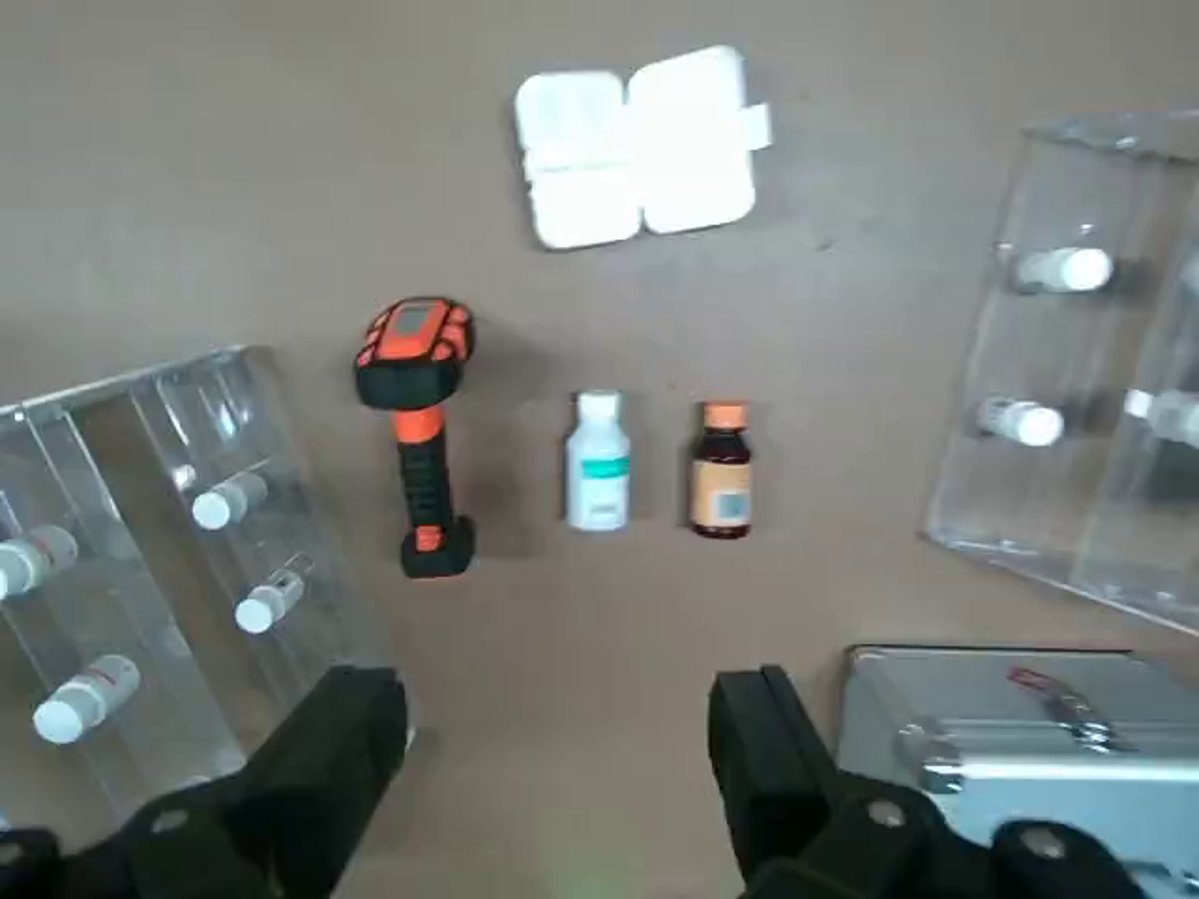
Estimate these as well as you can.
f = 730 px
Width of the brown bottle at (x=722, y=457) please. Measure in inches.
1.7in.
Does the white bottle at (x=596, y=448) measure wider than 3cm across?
Yes.
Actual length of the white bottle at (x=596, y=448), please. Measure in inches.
4.0in.
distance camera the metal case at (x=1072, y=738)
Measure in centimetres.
47.5cm.
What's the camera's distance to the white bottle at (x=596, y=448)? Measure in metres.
0.523m.
